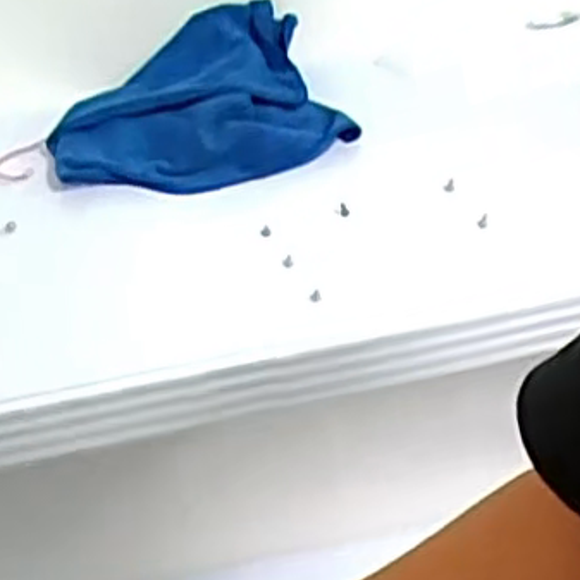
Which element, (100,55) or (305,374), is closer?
(305,374)

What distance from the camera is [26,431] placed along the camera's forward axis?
659mm

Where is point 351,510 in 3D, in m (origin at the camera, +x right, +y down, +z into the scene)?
(0.079, 0.285, 1.337)

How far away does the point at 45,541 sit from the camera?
1.279m

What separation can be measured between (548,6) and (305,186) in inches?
14.81

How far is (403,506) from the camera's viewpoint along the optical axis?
53.19 inches

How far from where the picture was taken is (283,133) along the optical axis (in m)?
0.853

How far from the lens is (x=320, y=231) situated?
0.785 m

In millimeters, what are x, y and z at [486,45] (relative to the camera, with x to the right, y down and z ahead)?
(198, -248, 1040)

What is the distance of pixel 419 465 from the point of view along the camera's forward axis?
1.314m

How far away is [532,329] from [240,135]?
0.285m

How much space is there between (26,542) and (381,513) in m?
0.459

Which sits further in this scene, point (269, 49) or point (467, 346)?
point (269, 49)

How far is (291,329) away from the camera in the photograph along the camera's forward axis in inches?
27.96

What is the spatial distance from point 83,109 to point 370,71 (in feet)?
1.028

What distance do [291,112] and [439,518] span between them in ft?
2.300

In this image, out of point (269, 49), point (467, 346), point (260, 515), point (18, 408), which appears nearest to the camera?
point (18, 408)

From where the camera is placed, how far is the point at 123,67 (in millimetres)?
1000

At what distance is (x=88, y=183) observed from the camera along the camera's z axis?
83.0 centimetres

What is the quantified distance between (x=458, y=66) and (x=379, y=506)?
589mm

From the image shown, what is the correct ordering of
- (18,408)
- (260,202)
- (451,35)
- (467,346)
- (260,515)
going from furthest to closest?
(260,515) > (451,35) > (260,202) > (467,346) > (18,408)

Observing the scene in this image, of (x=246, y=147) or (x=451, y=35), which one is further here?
(x=451, y=35)

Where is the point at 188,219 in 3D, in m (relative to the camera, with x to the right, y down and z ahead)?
(-0.082, -0.057, 0.816)
